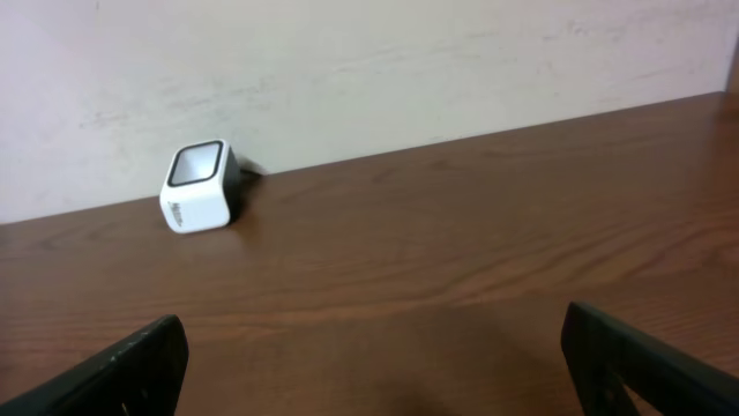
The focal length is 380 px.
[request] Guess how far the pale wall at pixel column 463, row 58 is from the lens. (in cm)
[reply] Somewhere near 54.1 cm.
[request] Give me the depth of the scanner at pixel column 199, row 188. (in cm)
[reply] About 47.7 cm from the camera.
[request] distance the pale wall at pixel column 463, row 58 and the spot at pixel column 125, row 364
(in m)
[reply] That's roughly 0.561 m.
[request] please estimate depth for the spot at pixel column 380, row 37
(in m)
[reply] Depth: 0.525 m.
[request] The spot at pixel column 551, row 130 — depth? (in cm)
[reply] Estimated at 56.1 cm.
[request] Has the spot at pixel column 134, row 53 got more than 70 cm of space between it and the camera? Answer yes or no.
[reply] No
